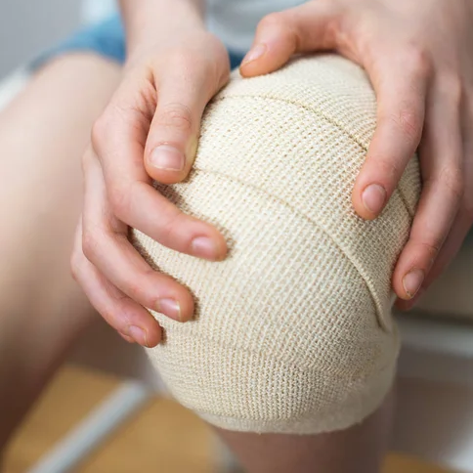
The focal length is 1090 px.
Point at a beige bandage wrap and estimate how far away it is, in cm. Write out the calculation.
Pixel: (285, 257)
Opposite edges: (274, 430), (303, 58)
Apparent size = √((303 − 274)² + (430 − 58)²) = 373 px
Physical size ≈ 18.0 cm
Depth = focal length × physical size / apparent size = 1090 × 18.0 / 373 = 52.6 cm
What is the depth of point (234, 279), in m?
0.51
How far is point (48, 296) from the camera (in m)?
0.65
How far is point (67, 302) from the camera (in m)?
0.66
